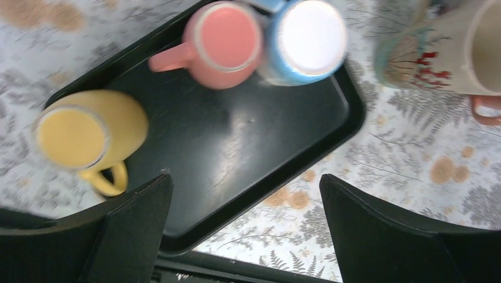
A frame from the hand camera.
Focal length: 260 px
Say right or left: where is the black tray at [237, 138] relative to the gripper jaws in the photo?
Left.
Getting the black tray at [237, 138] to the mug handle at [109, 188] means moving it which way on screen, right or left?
Left.
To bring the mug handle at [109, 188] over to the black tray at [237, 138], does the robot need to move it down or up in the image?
Up.
